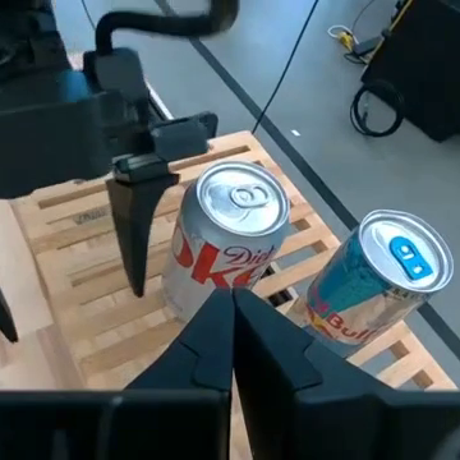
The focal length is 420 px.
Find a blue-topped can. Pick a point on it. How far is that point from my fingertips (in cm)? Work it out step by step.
Where the fingertips would meet: pixel (236, 303), depth ≈ 10.9 cm
Blue-topped can: pixel (387, 268), depth ≈ 20.8 cm
Forward = object depth - fingertip depth = 20.8 - 10.9 = 9.9 cm
Right of the fingertips ≈ 8.6 cm
Down from the fingertips ≈ 0.0 cm
Straight-line distance = sqrt(forward^2 + right^2 + down^2) = sqrt(9.9^2 + 8.6^2 + 0.0^2) = 13.1 cm
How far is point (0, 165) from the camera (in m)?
0.148
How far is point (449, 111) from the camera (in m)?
2.126
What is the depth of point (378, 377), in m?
0.317
